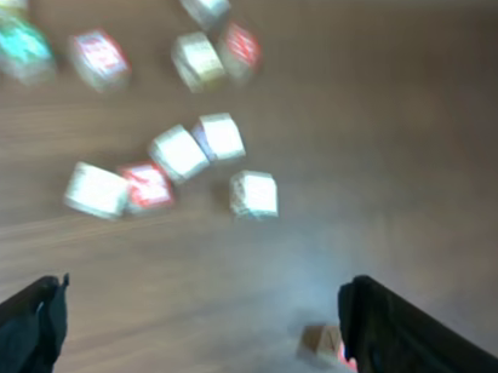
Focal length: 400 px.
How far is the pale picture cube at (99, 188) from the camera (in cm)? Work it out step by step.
Real span ≈ 3.4 cm
Edge pixels: (90, 213), (106, 171)
Apparent span = √((106 - 90)² + (213 - 171)²) = 45 px
Distance from the camera = focal length · real span / apparent span = 400 · 3.4 / 45 = 30.2 cm
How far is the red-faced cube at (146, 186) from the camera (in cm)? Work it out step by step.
Real span ≈ 3.2 cm
Edge pixels: (129, 191), (167, 181)
Apparent span = √((167 - 129)² + (191 - 181)²) = 39 px
Distance from the camera = focal length · real span / apparent span = 400 · 3.2 / 39 = 32.8 cm
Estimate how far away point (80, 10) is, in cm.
37.6
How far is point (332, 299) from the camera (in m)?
0.373
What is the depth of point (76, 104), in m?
0.345
